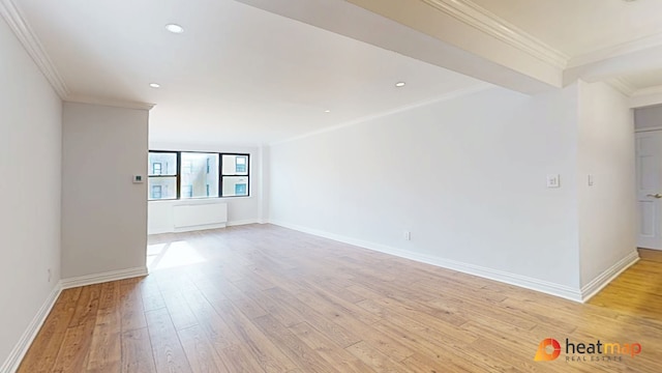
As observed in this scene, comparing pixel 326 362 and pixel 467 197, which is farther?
pixel 467 197

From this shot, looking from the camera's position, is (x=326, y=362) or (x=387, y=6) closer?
(x=387, y=6)

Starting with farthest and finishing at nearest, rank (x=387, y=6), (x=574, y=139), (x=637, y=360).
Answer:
1. (x=574, y=139)
2. (x=637, y=360)
3. (x=387, y=6)

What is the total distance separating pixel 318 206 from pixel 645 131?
5753mm

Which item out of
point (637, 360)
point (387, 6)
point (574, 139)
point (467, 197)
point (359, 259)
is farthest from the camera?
point (359, 259)

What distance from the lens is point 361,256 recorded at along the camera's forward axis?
4.59 metres

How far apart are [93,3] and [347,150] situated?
4195 mm

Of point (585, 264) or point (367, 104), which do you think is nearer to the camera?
point (585, 264)

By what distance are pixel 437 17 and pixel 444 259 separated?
304cm

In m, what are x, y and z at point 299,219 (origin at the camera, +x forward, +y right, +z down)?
(7.09, -0.75, 0.78)

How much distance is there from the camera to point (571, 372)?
5.98 ft

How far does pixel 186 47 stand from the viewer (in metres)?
2.35

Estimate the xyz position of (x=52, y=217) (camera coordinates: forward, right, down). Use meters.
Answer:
(2.97, -2.79, 0.31)

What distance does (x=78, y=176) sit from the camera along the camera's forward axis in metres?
3.48

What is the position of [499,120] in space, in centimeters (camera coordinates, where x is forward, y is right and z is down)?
(337, 191, -75)

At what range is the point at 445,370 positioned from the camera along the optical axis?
184cm

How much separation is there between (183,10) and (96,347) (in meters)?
2.39

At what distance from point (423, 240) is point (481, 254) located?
31.7 inches

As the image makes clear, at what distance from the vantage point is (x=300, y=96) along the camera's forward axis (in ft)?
12.3

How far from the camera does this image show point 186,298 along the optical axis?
2998 mm

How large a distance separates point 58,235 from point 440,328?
400cm

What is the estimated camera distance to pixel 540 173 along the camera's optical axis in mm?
3076

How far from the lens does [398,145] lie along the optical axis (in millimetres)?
4535
